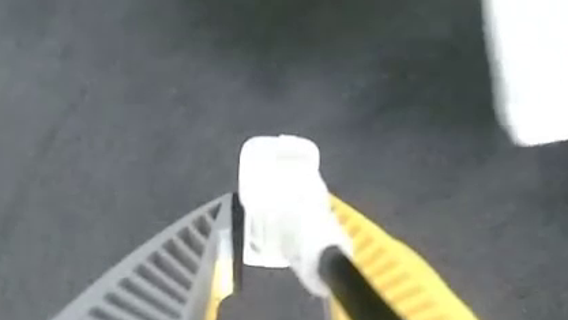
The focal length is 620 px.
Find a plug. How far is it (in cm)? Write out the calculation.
Position in the image: (278, 200)
Edges: (244, 220), (334, 214)
Span in the image = sqrt((334 - 244)**2 + (220 - 214)**2) = 90 px
Actual span ~ 1.9 cm
Distance from the camera = focal length * actual span / span in the image = 620 * 1.9 / 90 = 13.1 cm
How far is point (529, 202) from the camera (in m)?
0.159
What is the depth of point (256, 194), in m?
0.126
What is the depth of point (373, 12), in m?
0.147
